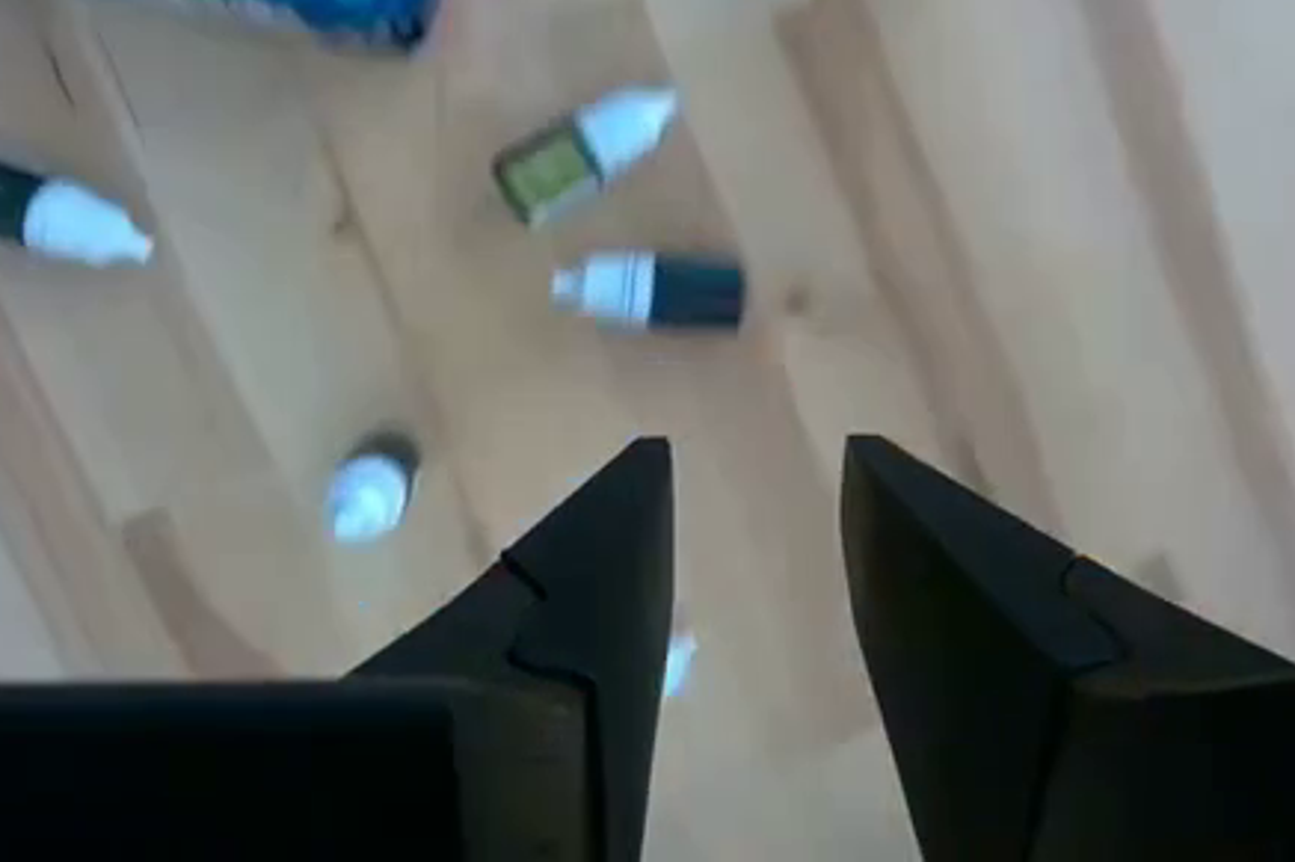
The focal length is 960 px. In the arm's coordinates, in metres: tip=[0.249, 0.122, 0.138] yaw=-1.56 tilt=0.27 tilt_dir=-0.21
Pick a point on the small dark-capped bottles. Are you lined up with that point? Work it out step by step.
Small dark-capped bottles: pixel (653, 291)
Going straight down, the gripper lands at: (689, 338)
Error right in the image ≈ -0.011 m
Error up in the image ≈ 0.014 m
Image right, in the arm's axes = (cos(yaw), sin(yaw)) = (cos(-1.56), sin(-1.56)) = (0.011, -1.000)
Image up, in the arm's axes = (-sin(yaw), cos(yaw)) = (1.000, 0.011)
Move = error right × image right + error up × image up = -0.011 × (0.011, -1.000) + 0.014 × (1.000, 0.011) = (0.014, 0.011) m
Target = tip + move = (0.249, 0.122) + (0.014, 0.011) = (0.263, 0.133) m
Length of the move = √(0.014² + 0.011²) = 0.018 m
Lined up (within 0.02 m)? 0.018 < 0.02, so yes
